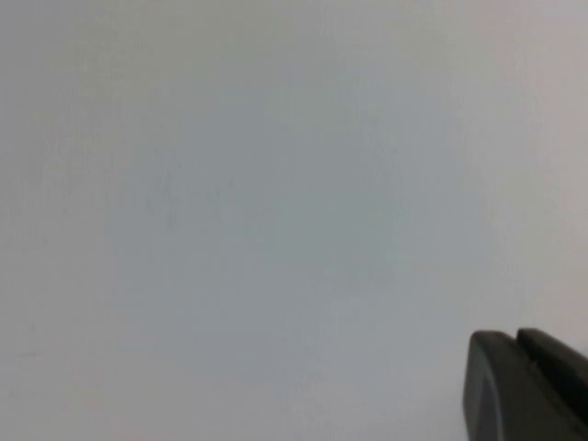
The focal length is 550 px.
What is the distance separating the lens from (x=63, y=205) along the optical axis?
312 millimetres

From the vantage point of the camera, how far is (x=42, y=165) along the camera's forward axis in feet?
1.026

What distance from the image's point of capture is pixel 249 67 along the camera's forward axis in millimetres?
320

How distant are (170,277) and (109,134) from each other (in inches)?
3.45

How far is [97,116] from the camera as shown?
316 millimetres

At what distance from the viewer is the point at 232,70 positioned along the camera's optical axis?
12.60 inches

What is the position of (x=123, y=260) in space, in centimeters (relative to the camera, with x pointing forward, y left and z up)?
(31.0, 9.3, -1.8)

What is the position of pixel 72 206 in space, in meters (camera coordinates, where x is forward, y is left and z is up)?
(0.312, 0.122, 0.012)

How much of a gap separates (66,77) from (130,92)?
37 millimetres

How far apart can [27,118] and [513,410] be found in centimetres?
30.9

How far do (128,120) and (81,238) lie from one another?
71 millimetres

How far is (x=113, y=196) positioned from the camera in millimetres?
312

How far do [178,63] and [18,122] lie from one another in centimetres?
9.5

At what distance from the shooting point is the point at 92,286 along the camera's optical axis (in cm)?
30.9

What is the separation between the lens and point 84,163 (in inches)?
12.34

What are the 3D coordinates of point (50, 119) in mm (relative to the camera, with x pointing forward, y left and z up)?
(315, 135, 61)

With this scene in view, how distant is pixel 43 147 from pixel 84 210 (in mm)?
43

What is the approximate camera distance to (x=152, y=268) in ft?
1.019
